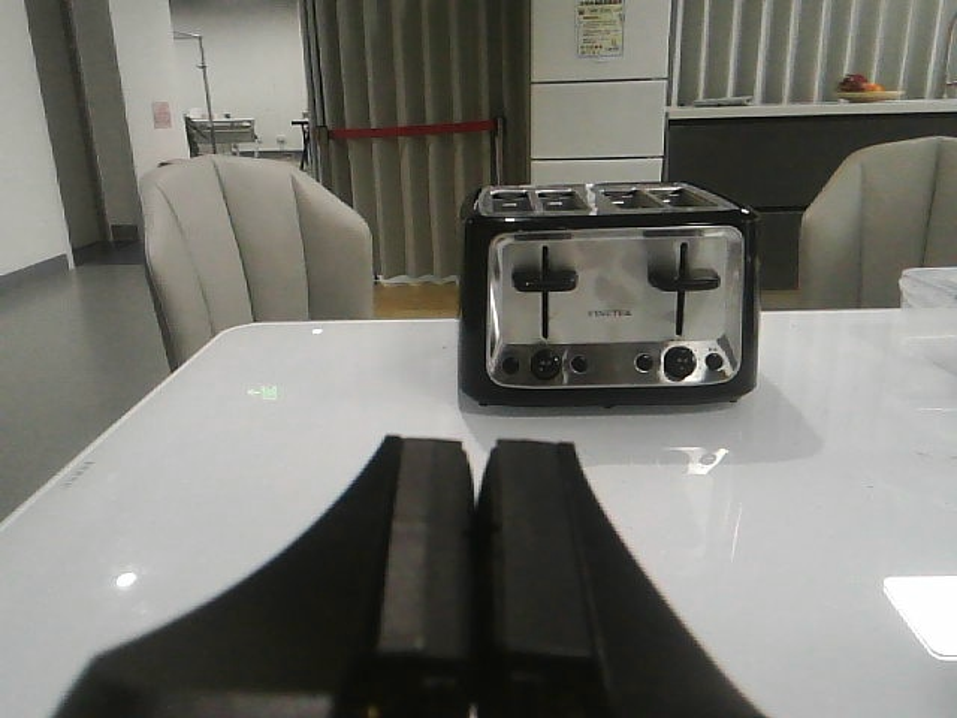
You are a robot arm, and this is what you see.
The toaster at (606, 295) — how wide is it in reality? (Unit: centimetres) 24.9
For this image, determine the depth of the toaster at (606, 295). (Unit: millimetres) 623
